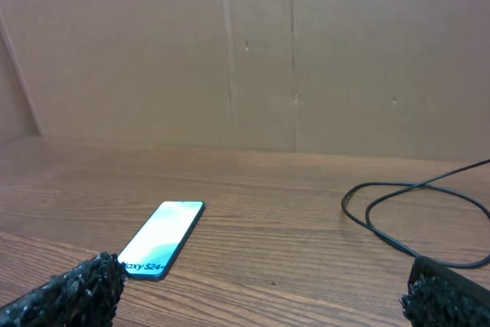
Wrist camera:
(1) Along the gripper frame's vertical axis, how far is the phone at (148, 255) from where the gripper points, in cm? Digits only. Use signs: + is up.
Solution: -19.0
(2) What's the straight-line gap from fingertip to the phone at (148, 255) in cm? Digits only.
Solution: 32.6
